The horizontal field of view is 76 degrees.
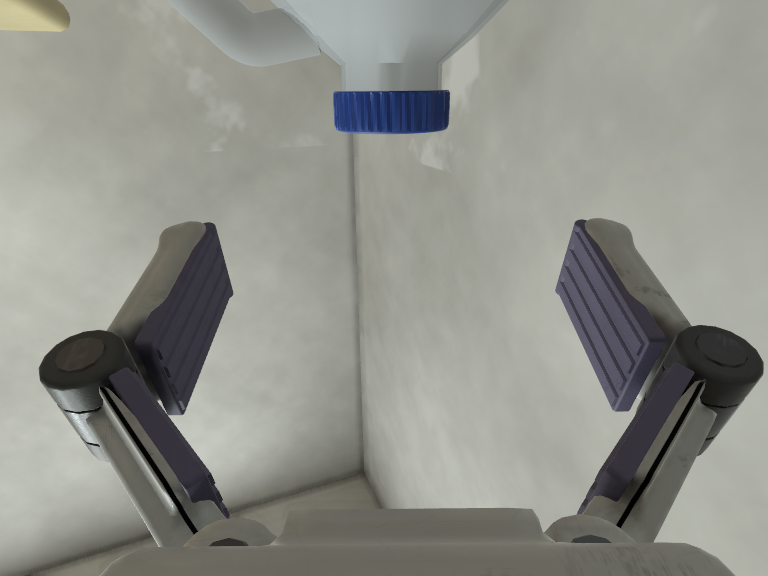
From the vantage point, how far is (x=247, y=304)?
1874 mm

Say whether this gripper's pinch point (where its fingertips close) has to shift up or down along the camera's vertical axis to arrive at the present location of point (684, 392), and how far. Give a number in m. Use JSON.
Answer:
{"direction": "down", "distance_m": 0.028}

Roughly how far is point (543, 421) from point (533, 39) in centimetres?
72.7

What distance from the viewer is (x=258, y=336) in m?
1.938

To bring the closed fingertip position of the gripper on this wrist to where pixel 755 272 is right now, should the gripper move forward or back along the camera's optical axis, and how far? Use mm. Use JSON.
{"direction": "forward", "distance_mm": 443}

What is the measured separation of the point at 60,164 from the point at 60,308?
47.4cm

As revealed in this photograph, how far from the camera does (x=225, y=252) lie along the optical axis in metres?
1.773

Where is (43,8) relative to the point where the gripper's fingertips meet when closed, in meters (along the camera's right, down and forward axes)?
(-0.352, -0.278, 0.366)

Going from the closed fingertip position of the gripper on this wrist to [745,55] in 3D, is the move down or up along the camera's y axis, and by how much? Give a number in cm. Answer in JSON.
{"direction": "up", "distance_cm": 25.4}

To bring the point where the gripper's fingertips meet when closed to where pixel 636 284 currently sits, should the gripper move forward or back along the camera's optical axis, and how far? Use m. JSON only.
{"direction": "back", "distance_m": 0.029}

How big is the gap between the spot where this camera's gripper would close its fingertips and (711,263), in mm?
643

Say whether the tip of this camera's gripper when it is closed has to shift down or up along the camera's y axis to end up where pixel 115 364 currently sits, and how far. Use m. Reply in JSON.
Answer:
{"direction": "down", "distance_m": 0.022}

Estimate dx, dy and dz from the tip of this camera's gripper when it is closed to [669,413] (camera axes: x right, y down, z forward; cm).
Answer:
(4.5, 2.9, -5.4)

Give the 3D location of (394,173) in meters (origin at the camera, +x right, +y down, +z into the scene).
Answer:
(0.032, -0.352, 1.506)

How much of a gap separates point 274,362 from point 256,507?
726 mm

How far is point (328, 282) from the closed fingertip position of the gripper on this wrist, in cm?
185.0

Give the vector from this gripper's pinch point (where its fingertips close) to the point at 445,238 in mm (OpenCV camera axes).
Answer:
(156, -120, 1134)

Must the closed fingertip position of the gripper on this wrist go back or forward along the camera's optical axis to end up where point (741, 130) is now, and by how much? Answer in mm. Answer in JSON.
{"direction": "forward", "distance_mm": 433}

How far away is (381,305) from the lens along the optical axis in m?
1.801

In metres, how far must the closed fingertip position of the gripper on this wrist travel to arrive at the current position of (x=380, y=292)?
1.653
